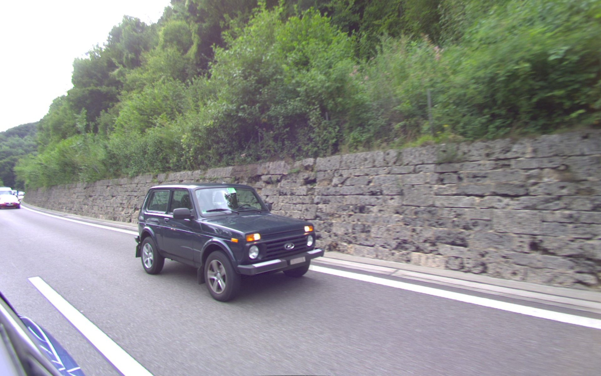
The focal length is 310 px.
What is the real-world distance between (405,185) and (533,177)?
199 cm

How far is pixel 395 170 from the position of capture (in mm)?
6344

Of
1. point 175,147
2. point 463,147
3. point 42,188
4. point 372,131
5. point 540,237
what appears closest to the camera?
point 540,237

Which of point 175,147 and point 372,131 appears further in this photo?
point 175,147

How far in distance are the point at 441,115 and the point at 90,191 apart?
2158 cm

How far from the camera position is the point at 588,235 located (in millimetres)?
4225

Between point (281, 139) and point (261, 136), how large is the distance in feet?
4.22

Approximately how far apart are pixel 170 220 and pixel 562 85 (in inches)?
265

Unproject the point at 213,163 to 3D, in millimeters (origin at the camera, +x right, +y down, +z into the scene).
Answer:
(-2863, -782, 10848)

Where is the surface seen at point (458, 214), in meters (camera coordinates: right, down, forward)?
(2.82, 0.46, 5.41)

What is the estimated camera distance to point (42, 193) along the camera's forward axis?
1405 inches

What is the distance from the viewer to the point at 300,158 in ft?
28.0

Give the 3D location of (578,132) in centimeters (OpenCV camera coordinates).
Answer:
(420, -78, 463)

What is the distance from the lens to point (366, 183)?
266 inches

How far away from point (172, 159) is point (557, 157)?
1273cm

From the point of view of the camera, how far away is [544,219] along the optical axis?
181 inches

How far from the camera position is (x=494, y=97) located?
548 cm

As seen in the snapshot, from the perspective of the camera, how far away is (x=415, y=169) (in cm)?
609

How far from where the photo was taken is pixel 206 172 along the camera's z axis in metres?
11.4

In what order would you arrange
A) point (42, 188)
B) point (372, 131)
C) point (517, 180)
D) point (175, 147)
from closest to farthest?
point (517, 180) → point (372, 131) → point (175, 147) → point (42, 188)

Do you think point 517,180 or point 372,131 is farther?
point 372,131

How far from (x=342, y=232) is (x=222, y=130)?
5.84 metres
